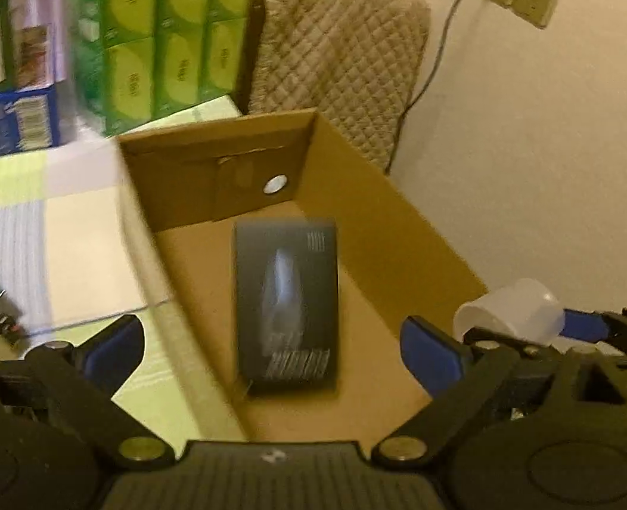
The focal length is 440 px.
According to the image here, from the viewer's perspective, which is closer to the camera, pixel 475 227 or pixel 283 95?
pixel 283 95

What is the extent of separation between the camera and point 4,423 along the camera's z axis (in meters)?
0.06

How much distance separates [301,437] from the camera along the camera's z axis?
35.4 cm

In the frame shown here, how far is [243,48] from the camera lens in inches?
27.97

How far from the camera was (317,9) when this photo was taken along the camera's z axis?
69.8 cm

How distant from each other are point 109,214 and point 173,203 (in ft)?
0.29

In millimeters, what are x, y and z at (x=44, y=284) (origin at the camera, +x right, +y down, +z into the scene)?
(-258, 34, 375)

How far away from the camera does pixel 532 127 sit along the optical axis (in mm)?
737

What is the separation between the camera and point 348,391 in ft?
1.28

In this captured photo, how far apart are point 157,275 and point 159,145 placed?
5.96 inches

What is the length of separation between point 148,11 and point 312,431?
1.629 feet

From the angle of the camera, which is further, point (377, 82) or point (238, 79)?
point (377, 82)

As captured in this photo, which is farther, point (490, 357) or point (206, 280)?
point (206, 280)

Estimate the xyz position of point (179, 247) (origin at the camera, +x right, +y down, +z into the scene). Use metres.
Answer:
(-0.138, -0.007, 0.446)

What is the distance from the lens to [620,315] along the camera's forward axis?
235 millimetres

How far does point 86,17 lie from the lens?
421mm

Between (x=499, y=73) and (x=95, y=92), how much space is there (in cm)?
70.8
